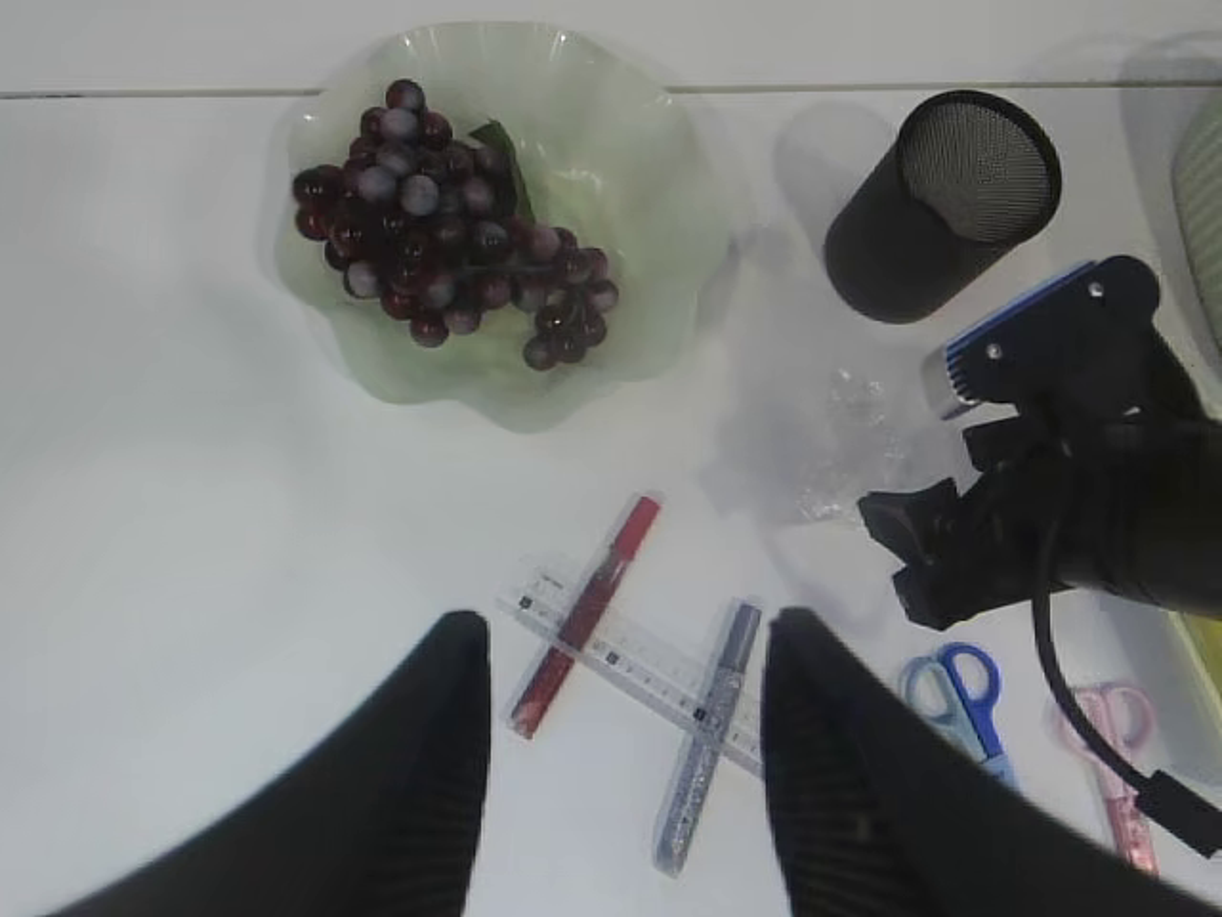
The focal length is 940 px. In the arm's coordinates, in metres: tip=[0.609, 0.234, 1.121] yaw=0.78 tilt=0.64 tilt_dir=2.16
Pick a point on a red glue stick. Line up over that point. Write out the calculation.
Red glue stick: pixel (583, 612)
Spot straight below the gripper: (511, 676)
Gap right in the image ≈ 0.034 m
Gap up in the image ≈ 0.031 m
Image right, in the arm's axes = (cos(yaw), sin(yaw)) = (cos(0.78), sin(0.78)) = (0.711, 0.703)
Image up, in the arm's axes = (-sin(yaw), cos(yaw)) = (-0.703, 0.711)
Move = gap right · image right + gap up · image up = 0.034 · (0.711, 0.703) + 0.031 · (-0.703, 0.711) = (0.002, 0.046) m
Target = tip + move = (0.609, 0.234) + (0.002, 0.046) = (0.611, 0.280) m
Distance to move = √(0.002² + 0.046²) = 0.046 m
Already lined up (within 0.02 m)? 0.046 ≥ 0.02, so no
